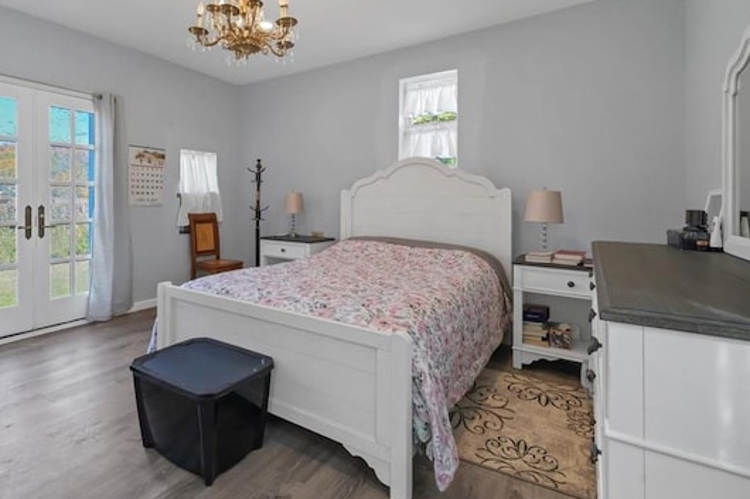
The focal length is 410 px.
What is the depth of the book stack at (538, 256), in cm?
279.3
